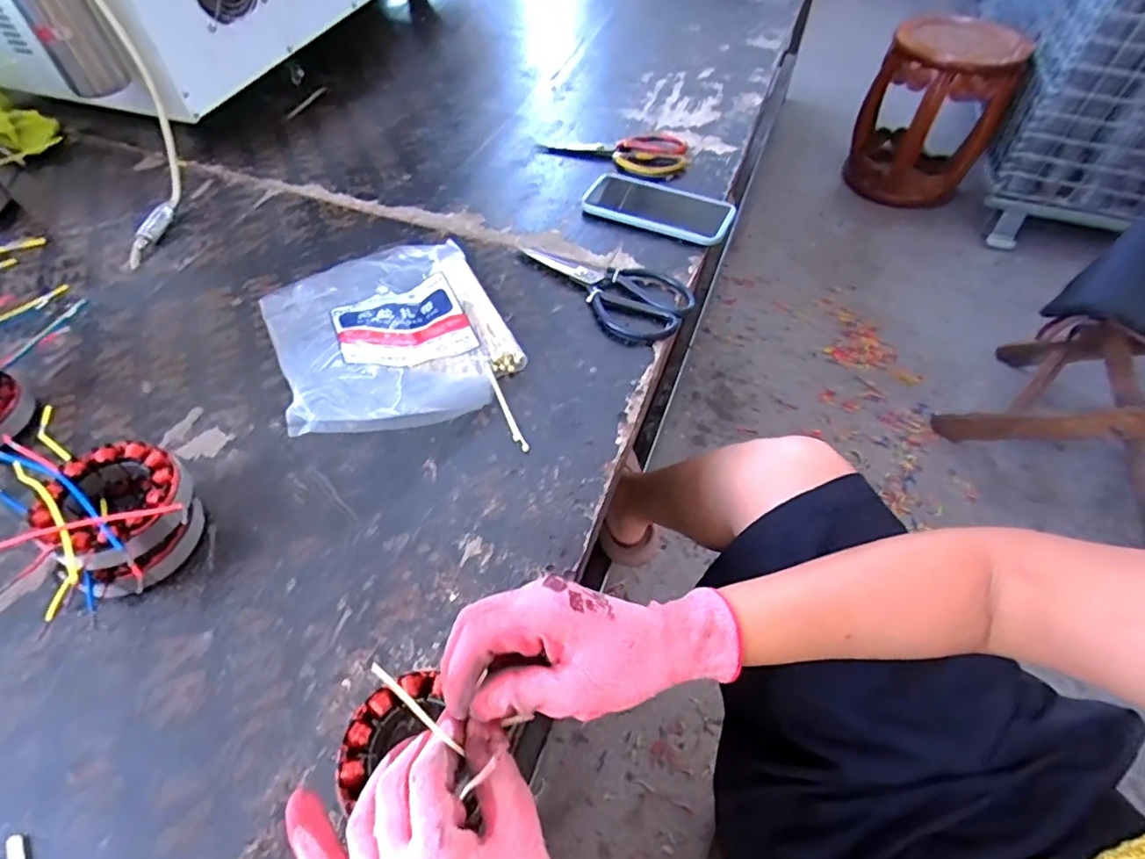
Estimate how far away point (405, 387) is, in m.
0.502
